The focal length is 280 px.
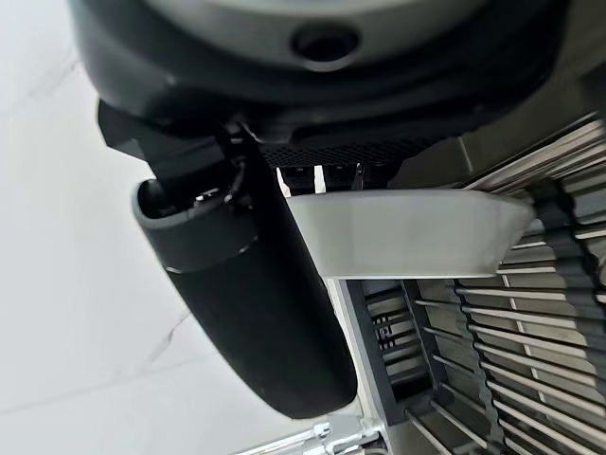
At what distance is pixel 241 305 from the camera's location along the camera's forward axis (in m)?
0.066

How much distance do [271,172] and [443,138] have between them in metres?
0.041

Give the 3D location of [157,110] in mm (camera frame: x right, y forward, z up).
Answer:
(-26, 52, 23)

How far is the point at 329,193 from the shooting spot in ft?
0.391

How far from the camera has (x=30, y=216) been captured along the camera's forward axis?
471mm

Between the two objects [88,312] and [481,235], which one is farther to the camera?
[88,312]

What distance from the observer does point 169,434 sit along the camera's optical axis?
1.603ft

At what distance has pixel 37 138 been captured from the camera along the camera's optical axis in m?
0.481

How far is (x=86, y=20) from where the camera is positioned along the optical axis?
0.147 ft

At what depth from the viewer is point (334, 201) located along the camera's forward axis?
0.119m

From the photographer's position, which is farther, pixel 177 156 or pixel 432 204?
pixel 432 204

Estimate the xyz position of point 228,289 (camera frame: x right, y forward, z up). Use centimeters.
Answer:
(-1.6, 6.3, -1.2)

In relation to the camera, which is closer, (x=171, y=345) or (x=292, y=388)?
(x=292, y=388)

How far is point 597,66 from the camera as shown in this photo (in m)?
0.111

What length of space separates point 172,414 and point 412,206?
56.0cm

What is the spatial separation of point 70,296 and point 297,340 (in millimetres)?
552

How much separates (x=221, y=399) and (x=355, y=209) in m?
0.515
